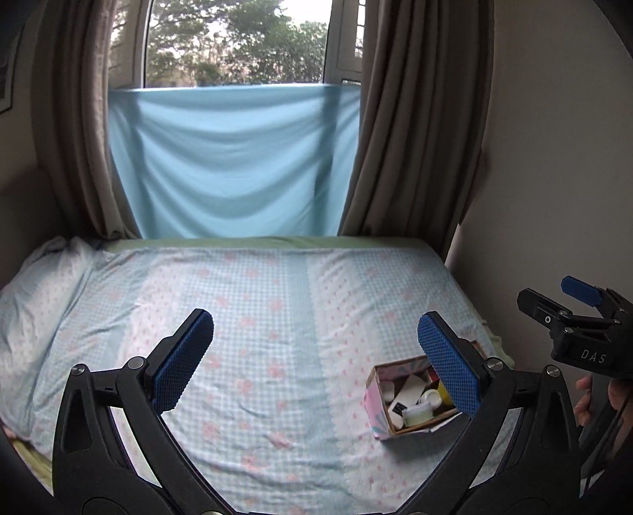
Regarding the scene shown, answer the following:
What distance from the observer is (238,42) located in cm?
72.8

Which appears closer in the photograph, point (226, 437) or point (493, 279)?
point (226, 437)

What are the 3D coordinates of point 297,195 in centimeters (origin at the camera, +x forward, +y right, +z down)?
(114.8, -8.8, -22.1)

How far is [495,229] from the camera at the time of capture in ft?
2.66

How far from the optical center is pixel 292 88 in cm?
86.6

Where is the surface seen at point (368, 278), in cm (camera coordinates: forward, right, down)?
(84.1, 18.3, 12.6)

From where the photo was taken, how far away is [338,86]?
2.889 feet

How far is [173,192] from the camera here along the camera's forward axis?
1.03 metres

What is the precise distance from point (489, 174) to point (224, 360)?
1.16m

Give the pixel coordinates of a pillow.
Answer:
(36,308)

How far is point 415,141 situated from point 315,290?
0.69m

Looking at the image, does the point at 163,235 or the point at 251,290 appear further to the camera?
the point at 163,235

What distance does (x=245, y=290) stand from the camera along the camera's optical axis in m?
0.75

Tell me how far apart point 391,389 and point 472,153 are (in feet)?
3.07

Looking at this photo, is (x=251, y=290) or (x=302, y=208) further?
(x=302, y=208)

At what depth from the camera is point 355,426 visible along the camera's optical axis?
0.44 m

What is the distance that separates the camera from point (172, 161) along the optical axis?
3.088ft

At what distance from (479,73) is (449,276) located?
0.87 m
